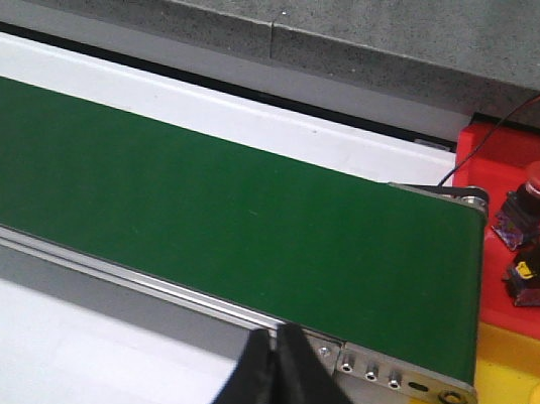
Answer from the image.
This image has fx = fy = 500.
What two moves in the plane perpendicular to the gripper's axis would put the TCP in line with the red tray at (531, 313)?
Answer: 20.4 centimeters to the right / 13.3 centimeters down
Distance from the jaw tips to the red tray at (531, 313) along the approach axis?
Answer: around 25.7 centimeters
